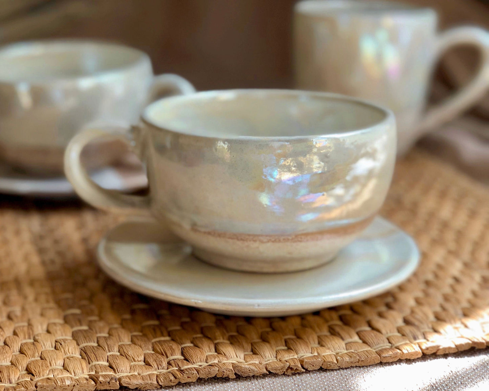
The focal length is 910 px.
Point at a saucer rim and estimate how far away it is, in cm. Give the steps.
Pixel: (258, 304)
Endpoints: (111, 277), (416, 267)
Apparent size = sqrt((416 - 111)^2 + (277 - 267)^2) = 305 px
Physical size: about 11.5 cm
Distance = focal length * physical size / apparent size = 910 * 11.5 / 305 = 34.3 cm
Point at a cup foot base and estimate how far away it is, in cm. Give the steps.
Pixel: (261, 263)
Endpoints: (194, 255), (332, 260)
Apparent size = sqrt((332 - 194)^2 + (260 - 255)^2) = 138 px
Physical size: about 5.5 cm
Distance = focal length * physical size / apparent size = 910 * 5.5 / 138 = 36.3 cm
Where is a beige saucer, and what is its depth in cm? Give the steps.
Pixel: (251, 290)
Endpoints: (102, 268), (410, 273)
Apparent size = sqrt((410 - 102)^2 + (273 - 268)^2) = 308 px
Physical size: about 12.2 cm
Distance = focal length * physical size / apparent size = 910 * 12.2 / 308 = 36.0 cm
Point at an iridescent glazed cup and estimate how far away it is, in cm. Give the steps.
Pixel: (255, 175)
Endpoints: (67, 172), (390, 175)
Apparent size = sqrt((390 - 67)^2 + (175 - 172)^2) = 323 px
Physical size: about 12.5 cm
Distance = focal length * physical size / apparent size = 910 * 12.5 / 323 = 35.2 cm
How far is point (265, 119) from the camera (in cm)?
41.9
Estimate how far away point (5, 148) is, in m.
0.48
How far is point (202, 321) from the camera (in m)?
0.35
